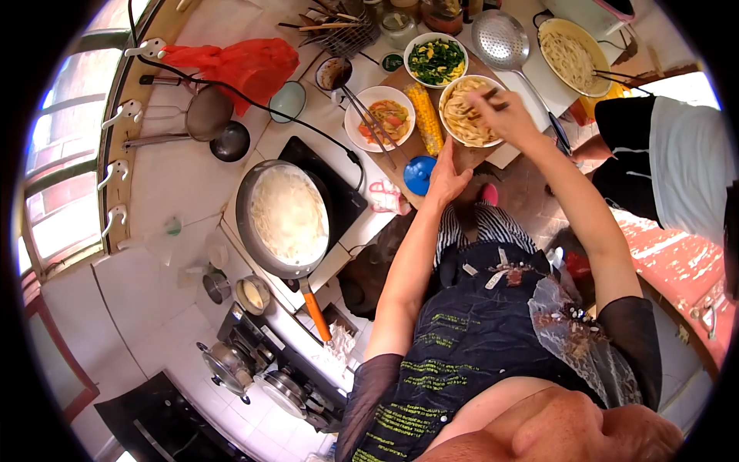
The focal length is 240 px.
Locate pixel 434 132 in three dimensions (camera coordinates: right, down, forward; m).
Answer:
(0.112, -0.234, 0.466)

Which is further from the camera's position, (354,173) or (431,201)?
(354,173)

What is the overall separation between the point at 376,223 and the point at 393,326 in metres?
0.36

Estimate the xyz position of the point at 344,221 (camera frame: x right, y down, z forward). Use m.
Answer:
(-0.099, -0.051, 0.613)

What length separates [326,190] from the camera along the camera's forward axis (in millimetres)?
593

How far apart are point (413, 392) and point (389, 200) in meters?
0.43

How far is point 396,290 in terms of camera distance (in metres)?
0.36

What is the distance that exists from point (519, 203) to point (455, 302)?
1.17m

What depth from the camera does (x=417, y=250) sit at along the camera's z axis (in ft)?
1.28

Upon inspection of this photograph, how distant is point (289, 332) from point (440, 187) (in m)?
0.83

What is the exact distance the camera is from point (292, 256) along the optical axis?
651 millimetres

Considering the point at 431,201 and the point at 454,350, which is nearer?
the point at 454,350

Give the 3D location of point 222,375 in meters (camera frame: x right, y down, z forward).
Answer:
(-0.665, 0.557, 0.698)

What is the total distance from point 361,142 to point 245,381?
0.99 meters

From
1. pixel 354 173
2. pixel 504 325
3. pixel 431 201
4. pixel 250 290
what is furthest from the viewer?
pixel 250 290

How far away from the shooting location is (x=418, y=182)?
531 mm

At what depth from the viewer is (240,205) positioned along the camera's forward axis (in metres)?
0.62

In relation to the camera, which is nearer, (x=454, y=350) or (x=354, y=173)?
(x=454, y=350)

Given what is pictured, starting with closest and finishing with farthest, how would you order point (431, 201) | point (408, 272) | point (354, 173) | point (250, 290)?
point (408, 272) → point (431, 201) → point (354, 173) → point (250, 290)

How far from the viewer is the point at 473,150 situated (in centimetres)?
49.3

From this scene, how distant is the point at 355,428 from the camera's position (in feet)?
0.60

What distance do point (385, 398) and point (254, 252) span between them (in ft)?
2.02

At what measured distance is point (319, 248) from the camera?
0.61 metres
